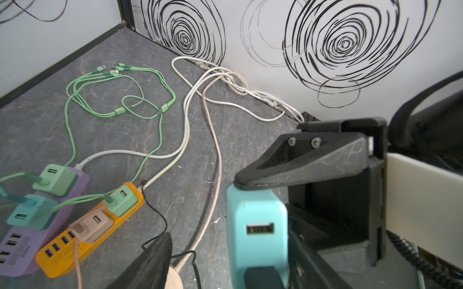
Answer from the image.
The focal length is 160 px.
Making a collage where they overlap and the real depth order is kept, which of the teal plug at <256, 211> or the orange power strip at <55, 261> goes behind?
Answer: The orange power strip
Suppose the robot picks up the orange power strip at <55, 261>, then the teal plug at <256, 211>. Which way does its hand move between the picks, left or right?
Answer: Right
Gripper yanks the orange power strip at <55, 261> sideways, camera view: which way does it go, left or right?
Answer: Right
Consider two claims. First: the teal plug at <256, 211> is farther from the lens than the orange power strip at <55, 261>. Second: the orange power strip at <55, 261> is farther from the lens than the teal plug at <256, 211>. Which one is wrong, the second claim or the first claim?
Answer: The first claim
